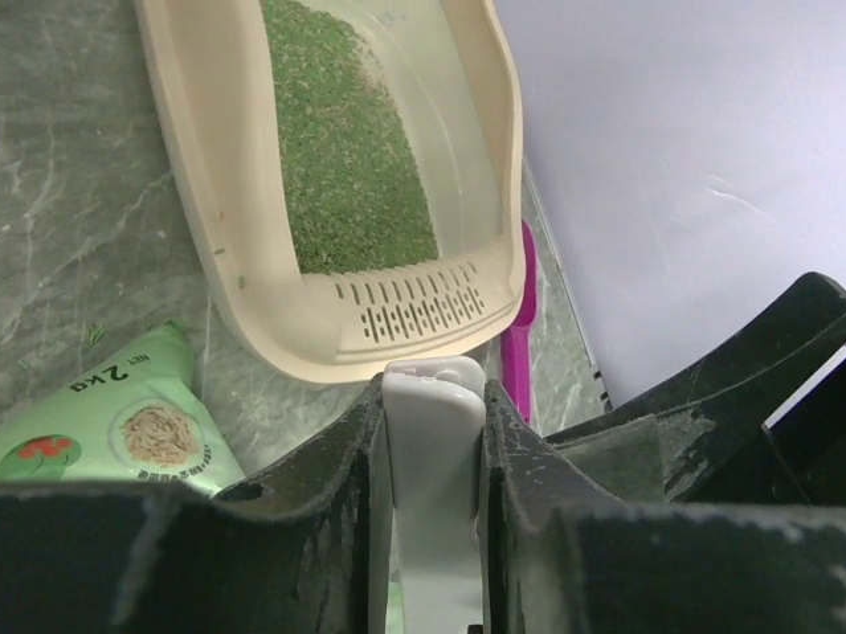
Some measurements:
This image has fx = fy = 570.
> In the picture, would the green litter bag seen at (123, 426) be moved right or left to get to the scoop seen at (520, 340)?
right
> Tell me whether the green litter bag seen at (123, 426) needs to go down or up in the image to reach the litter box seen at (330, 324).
up
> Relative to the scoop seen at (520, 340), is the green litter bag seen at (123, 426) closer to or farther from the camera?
closer
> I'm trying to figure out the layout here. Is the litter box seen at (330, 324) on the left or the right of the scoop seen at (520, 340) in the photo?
left
